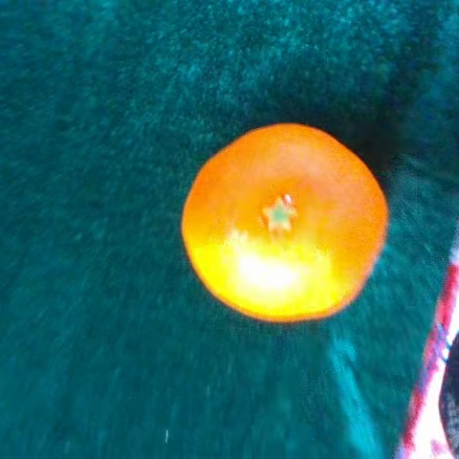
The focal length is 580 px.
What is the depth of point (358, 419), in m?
0.24
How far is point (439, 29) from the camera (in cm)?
23.9
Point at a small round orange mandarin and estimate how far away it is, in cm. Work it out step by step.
Position in the image: (284, 222)
Endpoints: (196, 179), (373, 267)
Size in the image = sqrt((373 - 196)^2 + (267 - 179)^2) = 198 px
Physical size ≈ 7.1 cm
Distance = focal length * physical size / size in the image = 580 * 7.1 / 198 = 20.8 cm
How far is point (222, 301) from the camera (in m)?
0.25
